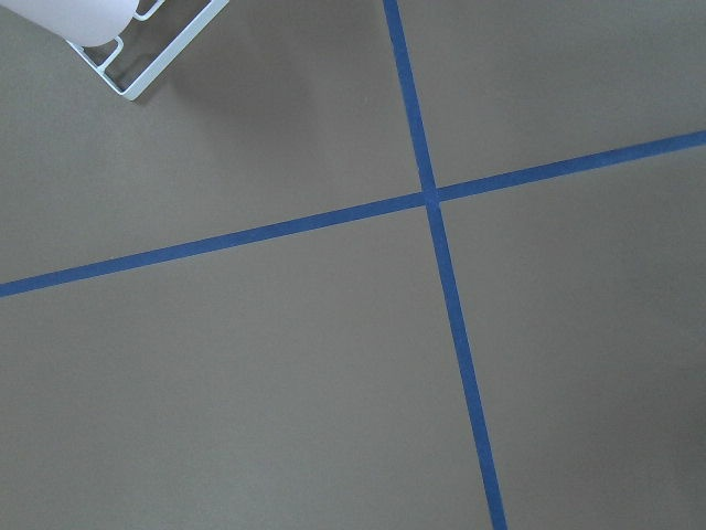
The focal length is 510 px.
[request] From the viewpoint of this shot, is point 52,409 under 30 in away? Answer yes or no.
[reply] Yes
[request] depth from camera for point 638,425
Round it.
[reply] 14 in
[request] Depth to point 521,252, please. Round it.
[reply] 14 in
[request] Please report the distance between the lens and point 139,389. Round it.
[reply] 15 in
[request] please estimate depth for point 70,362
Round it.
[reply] 16 in
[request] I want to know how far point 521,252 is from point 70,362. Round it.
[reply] 14 in
